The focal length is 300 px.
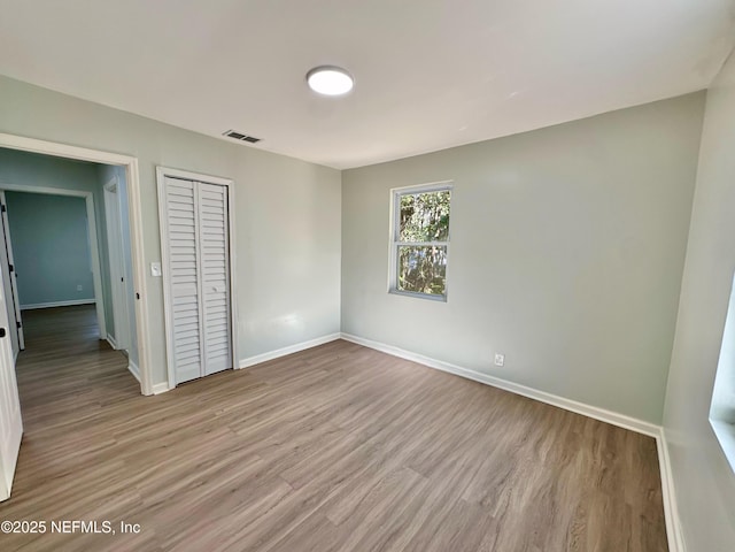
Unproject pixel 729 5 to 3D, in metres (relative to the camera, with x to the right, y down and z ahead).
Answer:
(1.53, -1.14, 1.27)

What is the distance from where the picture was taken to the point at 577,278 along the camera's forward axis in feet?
8.24

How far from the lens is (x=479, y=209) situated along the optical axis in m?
3.04

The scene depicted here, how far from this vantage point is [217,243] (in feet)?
10.3

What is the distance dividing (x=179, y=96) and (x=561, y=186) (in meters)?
3.06

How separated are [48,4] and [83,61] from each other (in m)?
0.51

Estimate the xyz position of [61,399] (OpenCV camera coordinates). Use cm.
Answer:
(-270, 109, 265)

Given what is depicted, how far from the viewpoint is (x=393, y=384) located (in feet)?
10.1

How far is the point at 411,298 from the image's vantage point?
3.70m

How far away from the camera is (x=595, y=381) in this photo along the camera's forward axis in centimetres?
248

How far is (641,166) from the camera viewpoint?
2203 mm

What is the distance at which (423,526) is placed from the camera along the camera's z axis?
5.08ft

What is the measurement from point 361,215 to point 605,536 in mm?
3606

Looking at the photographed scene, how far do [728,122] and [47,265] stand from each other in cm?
960

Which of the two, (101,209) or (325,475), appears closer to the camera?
(325,475)

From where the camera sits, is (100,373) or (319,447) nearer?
(319,447)

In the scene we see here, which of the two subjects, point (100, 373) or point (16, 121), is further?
point (100, 373)

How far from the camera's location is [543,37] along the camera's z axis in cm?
148

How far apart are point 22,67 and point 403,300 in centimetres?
359

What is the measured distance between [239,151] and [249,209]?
612 millimetres

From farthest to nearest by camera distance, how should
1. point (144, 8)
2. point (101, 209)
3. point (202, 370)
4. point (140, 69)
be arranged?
point (101, 209)
point (202, 370)
point (140, 69)
point (144, 8)

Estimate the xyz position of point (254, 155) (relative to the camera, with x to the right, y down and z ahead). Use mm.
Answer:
(-1251, -1327, 3320)

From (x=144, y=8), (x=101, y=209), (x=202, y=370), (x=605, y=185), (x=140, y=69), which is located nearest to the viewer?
(x=144, y=8)
